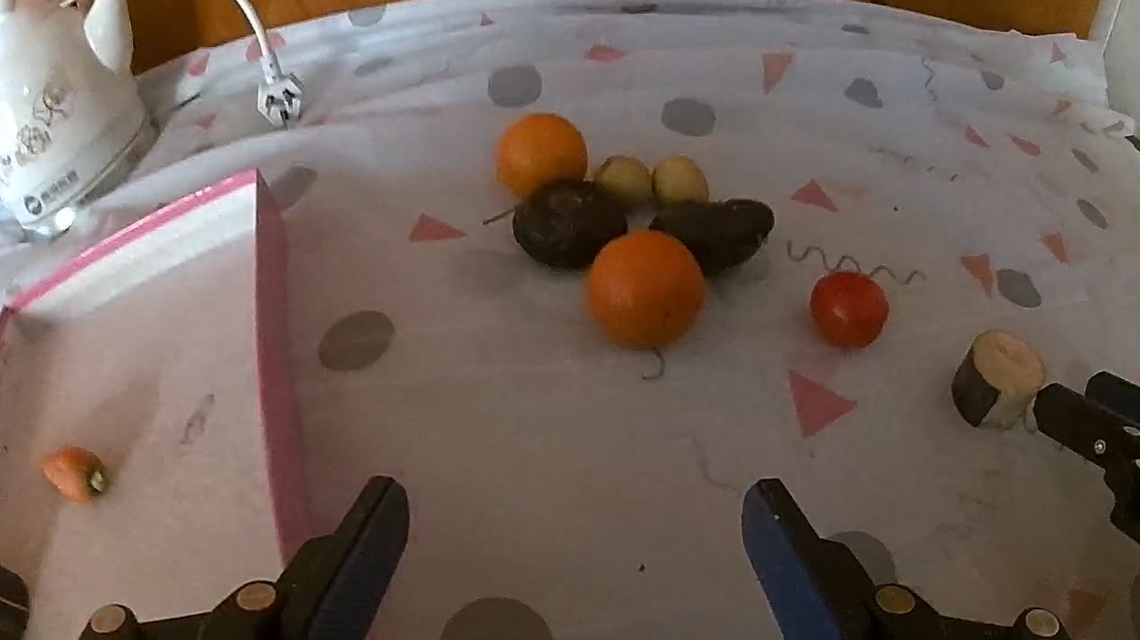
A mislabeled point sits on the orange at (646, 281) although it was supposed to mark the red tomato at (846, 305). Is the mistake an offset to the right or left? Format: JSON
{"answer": "left"}
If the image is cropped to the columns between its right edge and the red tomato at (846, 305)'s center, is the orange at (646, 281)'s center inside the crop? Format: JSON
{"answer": "no"}
